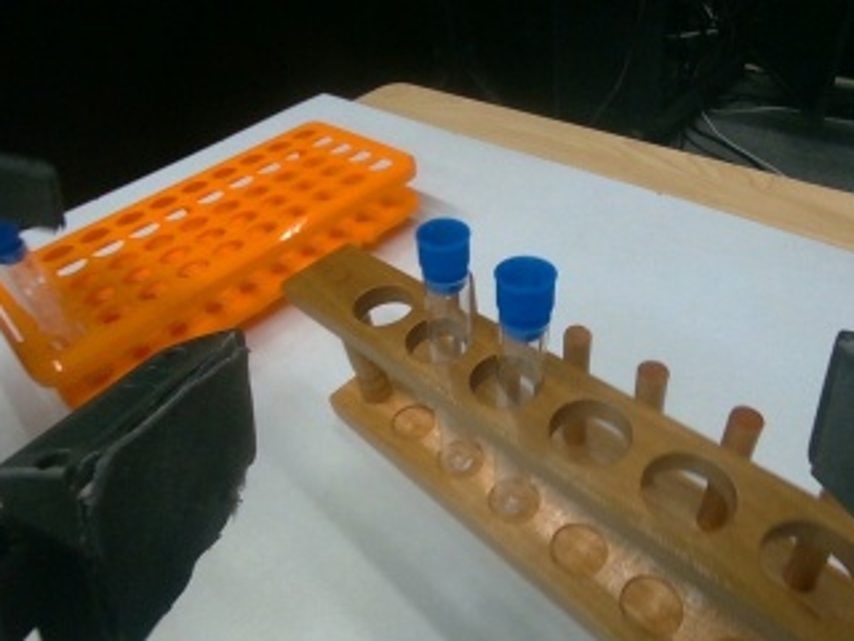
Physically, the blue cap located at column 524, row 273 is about 0.9 in in length.
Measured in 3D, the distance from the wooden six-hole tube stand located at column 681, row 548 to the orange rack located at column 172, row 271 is 11.4 in.
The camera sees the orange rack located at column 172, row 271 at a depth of 12.4 in.
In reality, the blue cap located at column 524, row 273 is 0.6 in wide.
